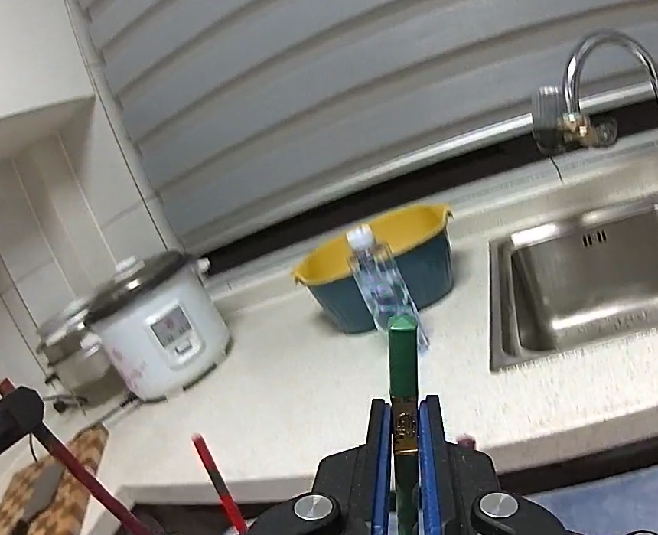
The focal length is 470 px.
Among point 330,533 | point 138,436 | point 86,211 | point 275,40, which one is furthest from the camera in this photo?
point 86,211

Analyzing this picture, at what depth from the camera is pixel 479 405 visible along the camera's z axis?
45.4 centimetres

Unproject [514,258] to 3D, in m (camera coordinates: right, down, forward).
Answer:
(0.320, -0.018, 0.780)

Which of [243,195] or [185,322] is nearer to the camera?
[185,322]

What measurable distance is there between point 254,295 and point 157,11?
72.8 centimetres

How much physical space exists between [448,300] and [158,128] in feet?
2.643

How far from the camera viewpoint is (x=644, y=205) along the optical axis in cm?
71.5

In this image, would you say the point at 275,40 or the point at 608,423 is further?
the point at 275,40

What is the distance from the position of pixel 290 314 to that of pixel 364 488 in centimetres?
89.4

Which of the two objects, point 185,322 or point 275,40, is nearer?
point 185,322

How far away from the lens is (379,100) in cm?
90.6

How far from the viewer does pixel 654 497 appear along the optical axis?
0.289 metres

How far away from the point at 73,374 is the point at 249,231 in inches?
20.91

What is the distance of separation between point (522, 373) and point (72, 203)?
1159 mm

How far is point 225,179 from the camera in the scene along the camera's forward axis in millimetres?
1075

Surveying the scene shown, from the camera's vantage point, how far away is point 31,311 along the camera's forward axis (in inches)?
41.07

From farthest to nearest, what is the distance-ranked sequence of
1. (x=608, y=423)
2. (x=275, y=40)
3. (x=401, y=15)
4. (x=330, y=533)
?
(x=275, y=40) → (x=401, y=15) → (x=608, y=423) → (x=330, y=533)

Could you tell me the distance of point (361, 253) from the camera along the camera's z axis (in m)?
0.574

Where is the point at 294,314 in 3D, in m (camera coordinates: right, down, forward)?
(-0.071, 0.095, 0.960)

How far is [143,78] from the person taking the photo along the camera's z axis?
1.035 m

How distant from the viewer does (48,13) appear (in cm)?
91.1

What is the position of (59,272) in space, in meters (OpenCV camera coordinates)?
(-0.742, 0.003, 1.146)

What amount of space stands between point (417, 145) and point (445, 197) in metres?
0.129
